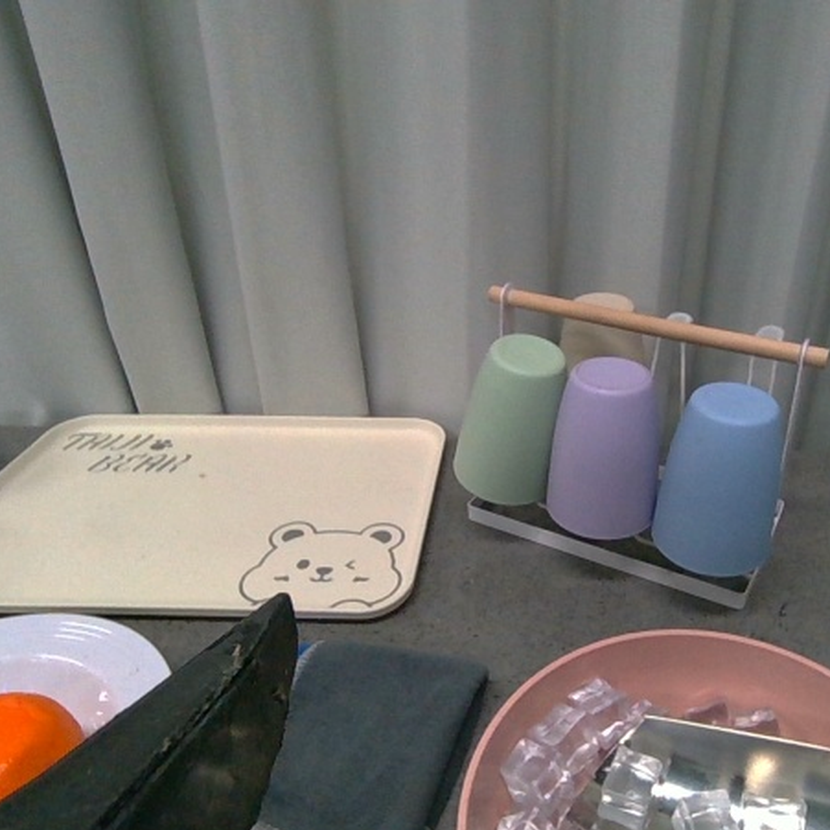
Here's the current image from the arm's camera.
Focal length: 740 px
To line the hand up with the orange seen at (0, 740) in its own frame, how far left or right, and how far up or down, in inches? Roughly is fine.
Left: 10 in, down: 9 in.

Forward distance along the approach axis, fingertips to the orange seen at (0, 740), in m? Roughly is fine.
Around 0.16 m.

